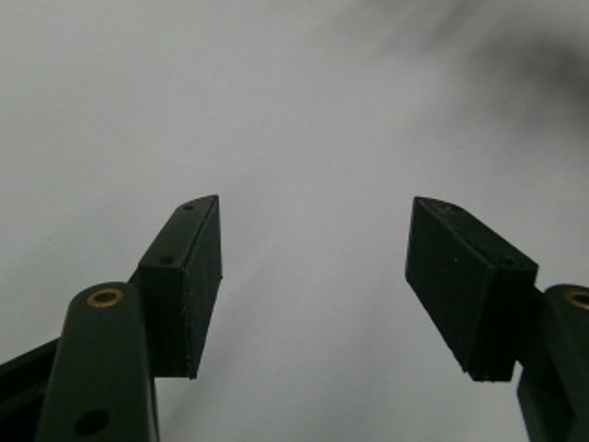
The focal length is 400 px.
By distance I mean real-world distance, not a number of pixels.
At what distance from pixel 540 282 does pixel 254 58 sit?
0.190 metres

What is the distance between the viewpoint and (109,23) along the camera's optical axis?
198 mm

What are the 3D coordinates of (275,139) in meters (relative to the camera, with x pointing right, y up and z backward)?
(-0.010, 0.040, -0.197)

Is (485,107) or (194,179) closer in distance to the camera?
(194,179)

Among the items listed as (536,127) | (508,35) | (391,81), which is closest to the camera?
(391,81)

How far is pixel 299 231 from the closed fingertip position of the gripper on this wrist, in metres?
0.068

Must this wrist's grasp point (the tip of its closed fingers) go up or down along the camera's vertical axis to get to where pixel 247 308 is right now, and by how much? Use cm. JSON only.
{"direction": "down", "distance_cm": 3.3}

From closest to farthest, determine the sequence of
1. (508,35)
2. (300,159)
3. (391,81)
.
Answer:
(300,159) < (391,81) < (508,35)

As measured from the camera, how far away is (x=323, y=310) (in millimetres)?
168

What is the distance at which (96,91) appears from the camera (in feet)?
0.591

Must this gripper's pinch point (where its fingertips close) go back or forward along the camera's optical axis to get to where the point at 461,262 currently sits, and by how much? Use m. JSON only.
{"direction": "back", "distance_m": 0.027}

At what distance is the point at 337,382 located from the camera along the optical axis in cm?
15.7

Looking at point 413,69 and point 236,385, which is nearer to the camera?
point 236,385

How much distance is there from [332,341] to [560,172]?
0.612ft

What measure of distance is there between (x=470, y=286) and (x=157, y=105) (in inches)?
6.28

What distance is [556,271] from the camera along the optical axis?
21.5cm

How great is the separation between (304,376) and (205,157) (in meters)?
0.103

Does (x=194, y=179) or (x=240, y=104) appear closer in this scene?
(x=194, y=179)

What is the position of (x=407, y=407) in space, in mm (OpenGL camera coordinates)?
(45, -75, -161)

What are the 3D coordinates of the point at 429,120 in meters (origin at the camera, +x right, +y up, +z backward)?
(0.078, 0.058, -0.234)

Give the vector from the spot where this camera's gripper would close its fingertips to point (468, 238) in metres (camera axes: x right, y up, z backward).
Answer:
(0.032, -0.002, 0.027)

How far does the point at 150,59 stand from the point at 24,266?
0.114 metres

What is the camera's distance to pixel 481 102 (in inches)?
10.02

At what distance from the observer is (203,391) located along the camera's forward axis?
0.466ft

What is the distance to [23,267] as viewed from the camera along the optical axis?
0.463 ft

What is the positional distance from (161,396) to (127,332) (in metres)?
0.092

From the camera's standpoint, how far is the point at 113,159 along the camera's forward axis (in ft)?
0.553
